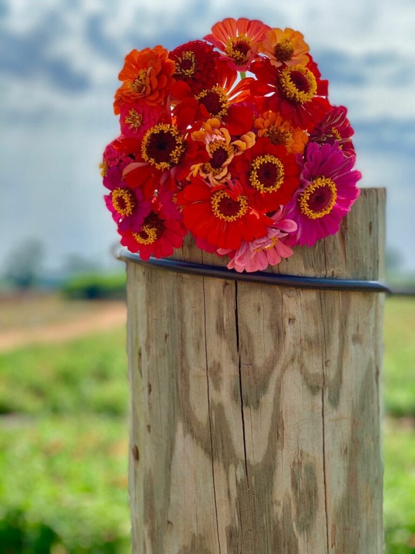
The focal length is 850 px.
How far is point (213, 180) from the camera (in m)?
0.547
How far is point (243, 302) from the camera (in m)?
0.573
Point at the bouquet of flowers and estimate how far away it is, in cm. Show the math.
Location: (228, 148)
Endpoints: (105, 153), (352, 144)
Size in pixels = sqrt((352 - 105)^2 + (153 - 144)^2) = 247 px
Physical size ≈ 16.5 cm
Depth = focal length * physical size / size in pixels = 850 * 16.5 / 247 = 56.8 cm
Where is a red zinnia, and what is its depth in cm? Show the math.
Location: (221, 215)
Endpoints: (177, 196), (266, 232)
Size in pixels = sqrt((266 - 177)^2 + (232 - 196)^2) = 96 px
Physical size ≈ 6.2 cm
Depth = focal length * physical size / size in pixels = 850 * 6.2 / 96 = 54.9 cm
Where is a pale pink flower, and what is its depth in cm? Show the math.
Location: (263, 247)
Endpoints: (228, 269), (296, 223)
Size in pixels = sqrt((296 - 228)^2 + (269 - 223)^2) = 82 px
Physical size ≈ 5.4 cm
Depth = focal length * physical size / size in pixels = 850 * 5.4 / 82 = 56.0 cm
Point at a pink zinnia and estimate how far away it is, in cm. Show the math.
Location: (323, 193)
Endpoints: (307, 244), (338, 145)
Size in pixels = sqrt((338 - 307)^2 + (244 - 145)^2) = 104 px
Physical size ≈ 6.9 cm
Depth = focal length * physical size / size in pixels = 850 * 6.9 / 104 = 56.4 cm
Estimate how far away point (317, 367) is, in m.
0.584
